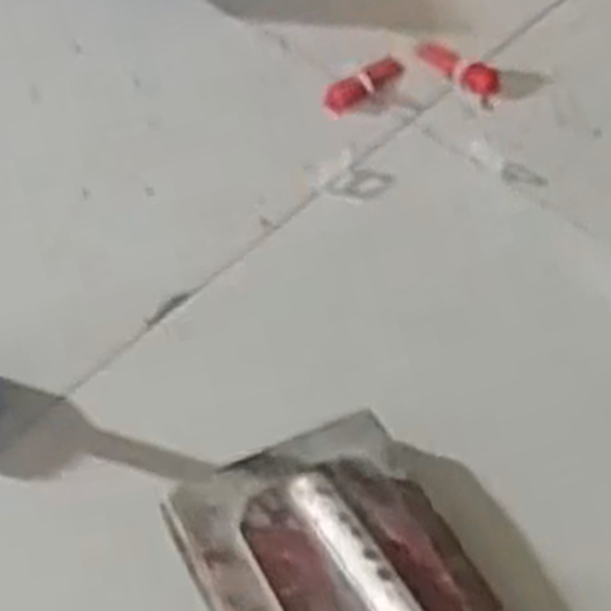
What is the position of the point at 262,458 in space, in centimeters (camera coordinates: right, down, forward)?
(-2.9, 10.2, 86.6)

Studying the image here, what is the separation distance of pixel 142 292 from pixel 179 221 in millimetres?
75

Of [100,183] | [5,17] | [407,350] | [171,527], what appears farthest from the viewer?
[5,17]

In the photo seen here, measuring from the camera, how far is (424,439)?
0.900 meters

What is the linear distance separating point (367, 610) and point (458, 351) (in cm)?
23.3

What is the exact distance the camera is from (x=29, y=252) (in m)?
1.035

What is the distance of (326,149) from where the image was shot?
1.107 m

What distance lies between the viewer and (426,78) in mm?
1163

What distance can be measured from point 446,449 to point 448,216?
0.732ft

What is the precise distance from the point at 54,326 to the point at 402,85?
1.255 feet

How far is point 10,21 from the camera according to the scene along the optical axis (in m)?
1.207

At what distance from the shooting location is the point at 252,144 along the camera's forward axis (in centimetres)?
110.8

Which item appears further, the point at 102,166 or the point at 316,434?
the point at 102,166

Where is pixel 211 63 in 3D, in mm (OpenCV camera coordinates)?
(-83, -213, 1167)

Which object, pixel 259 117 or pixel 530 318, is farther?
pixel 259 117

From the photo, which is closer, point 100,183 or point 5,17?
point 100,183

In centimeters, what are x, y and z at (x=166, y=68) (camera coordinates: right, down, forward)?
(-12.4, -20.9, 116.9)

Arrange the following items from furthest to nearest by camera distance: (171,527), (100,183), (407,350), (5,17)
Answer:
(5,17)
(100,183)
(407,350)
(171,527)

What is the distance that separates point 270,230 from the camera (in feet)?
3.490

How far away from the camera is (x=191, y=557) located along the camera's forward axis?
0.834m

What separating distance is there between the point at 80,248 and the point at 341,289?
0.217 metres

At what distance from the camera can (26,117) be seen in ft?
3.746

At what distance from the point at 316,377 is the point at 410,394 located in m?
0.068
